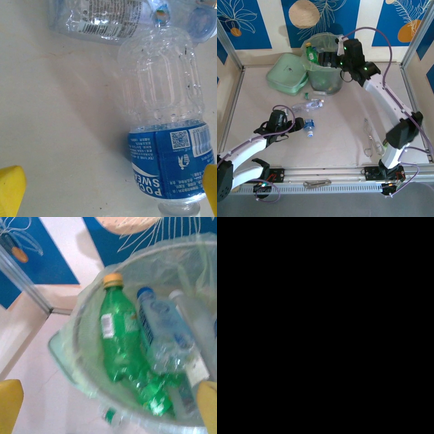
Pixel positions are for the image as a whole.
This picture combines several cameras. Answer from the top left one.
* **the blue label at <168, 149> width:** 58 millimetres.
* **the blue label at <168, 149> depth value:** 118 millimetres.
